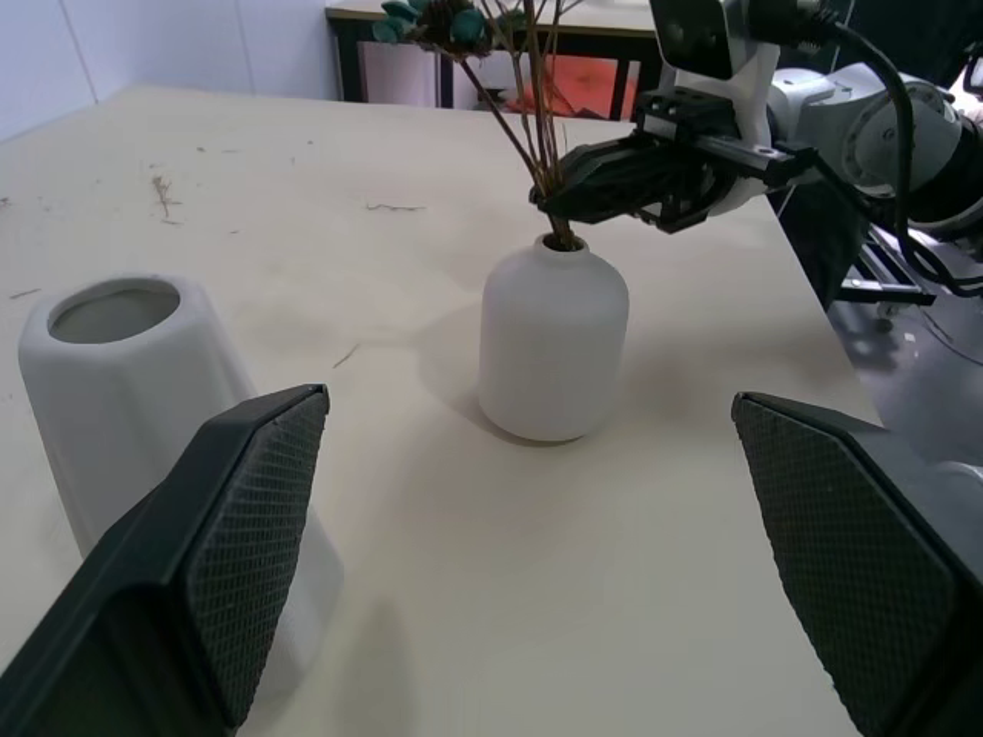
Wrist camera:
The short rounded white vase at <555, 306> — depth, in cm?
Approximately 26.8 centimeters
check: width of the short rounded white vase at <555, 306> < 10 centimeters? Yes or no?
Yes
